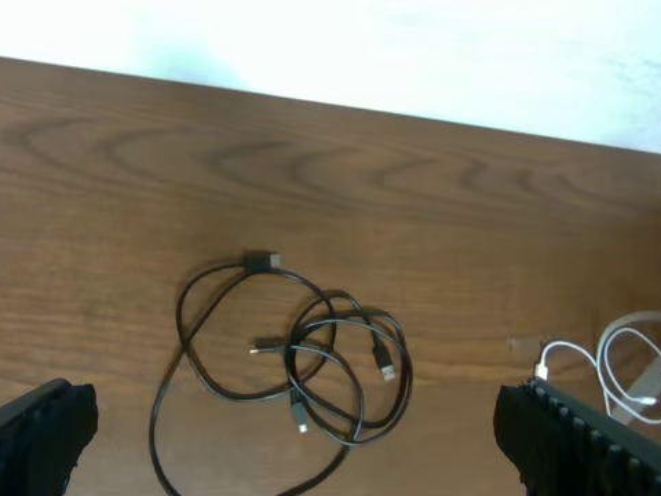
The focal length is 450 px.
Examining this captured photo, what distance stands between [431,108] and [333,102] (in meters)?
0.133

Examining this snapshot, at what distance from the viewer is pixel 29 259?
0.397 m

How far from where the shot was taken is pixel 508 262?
0.581 metres

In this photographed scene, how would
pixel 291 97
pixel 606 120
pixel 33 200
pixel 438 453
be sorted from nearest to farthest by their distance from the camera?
pixel 33 200 → pixel 438 453 → pixel 291 97 → pixel 606 120

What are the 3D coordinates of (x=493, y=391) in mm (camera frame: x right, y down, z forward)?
(180, 159, 507)

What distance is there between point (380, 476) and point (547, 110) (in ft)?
1.701

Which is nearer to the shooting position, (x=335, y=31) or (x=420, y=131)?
(x=335, y=31)

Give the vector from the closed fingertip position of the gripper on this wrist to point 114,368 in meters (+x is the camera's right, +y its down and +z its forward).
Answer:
(-0.187, 0.075, 0.294)

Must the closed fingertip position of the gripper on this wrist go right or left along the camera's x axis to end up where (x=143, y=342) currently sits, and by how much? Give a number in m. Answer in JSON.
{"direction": "left", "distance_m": 0.167}

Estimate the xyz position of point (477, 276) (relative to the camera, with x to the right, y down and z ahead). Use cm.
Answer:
(17.7, 3.4, 55.7)

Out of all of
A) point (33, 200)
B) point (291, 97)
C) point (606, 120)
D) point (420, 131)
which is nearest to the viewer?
point (33, 200)

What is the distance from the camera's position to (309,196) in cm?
52.1

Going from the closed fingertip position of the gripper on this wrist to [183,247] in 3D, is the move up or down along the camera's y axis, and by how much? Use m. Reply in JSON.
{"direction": "up", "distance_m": 0.035}

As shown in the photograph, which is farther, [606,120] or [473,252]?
[606,120]

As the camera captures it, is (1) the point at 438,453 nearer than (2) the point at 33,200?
No

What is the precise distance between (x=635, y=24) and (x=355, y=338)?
0.456 metres

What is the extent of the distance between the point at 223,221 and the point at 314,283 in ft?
0.388

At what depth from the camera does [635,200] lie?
0.706m

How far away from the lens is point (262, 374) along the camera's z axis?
1.412 feet

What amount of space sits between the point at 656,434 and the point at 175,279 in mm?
588

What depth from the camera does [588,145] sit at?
719 mm

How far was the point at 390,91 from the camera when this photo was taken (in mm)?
572

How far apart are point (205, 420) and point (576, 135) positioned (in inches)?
25.79

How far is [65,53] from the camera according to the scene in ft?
1.527

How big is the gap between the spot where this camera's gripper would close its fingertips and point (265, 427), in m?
0.350

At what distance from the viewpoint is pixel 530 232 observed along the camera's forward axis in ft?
2.010

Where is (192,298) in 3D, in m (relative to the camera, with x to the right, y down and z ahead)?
(-0.137, 0.050, 0.435)
